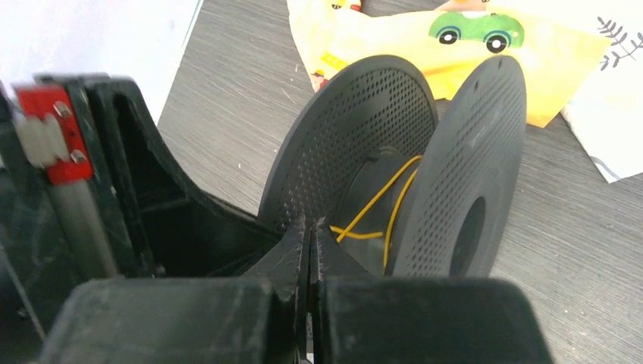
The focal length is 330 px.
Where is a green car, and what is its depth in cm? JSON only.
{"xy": [492, 28], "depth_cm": 31.4}
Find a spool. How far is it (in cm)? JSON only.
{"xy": [365, 127], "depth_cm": 18.2}
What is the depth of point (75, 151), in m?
0.068
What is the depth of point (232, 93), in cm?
51.5
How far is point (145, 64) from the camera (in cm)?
62.0
